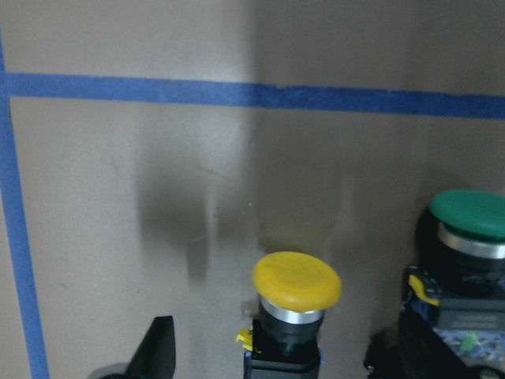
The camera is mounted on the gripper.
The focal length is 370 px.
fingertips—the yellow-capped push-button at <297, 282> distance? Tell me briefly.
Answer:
Looks like 2.1 centimetres.
